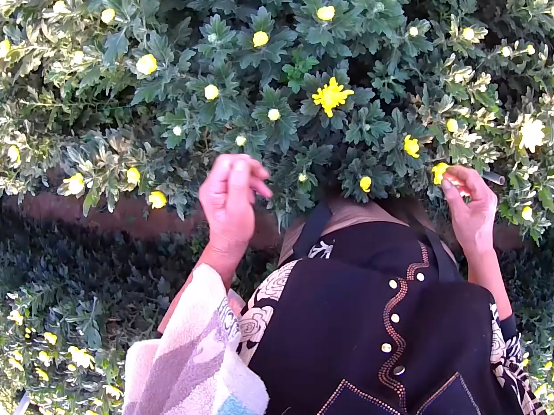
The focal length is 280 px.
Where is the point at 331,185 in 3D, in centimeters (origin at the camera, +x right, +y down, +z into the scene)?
(11.4, -4.7, 56.9)

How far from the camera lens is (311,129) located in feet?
1.595

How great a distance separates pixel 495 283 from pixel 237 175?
40.6 cm

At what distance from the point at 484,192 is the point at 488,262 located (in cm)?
10.7

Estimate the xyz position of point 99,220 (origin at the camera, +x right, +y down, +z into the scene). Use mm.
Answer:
(-1012, 79, 1334)

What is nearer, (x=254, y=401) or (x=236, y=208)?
(x=254, y=401)

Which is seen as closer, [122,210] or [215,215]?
[215,215]

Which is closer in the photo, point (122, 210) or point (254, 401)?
point (254, 401)

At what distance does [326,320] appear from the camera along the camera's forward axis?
0.222 meters

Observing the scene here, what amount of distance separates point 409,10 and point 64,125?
1007mm

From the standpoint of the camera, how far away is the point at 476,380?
0.157 metres

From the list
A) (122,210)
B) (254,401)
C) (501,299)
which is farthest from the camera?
(122,210)

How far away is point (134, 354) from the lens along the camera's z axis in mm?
258

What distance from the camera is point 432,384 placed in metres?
0.154

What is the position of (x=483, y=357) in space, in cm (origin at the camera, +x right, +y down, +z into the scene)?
(19.1, 14.6, 17.8)

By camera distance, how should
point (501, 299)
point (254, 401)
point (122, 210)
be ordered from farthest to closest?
point (122, 210) → point (501, 299) → point (254, 401)

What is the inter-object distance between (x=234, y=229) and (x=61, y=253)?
0.982m

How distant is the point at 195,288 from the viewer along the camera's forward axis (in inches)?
12.32

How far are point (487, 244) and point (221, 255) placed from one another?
0.377 metres

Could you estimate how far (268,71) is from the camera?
409mm

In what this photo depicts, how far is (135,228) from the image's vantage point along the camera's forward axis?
4.355 feet

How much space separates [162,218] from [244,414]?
4.134 feet

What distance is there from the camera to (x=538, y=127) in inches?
12.33
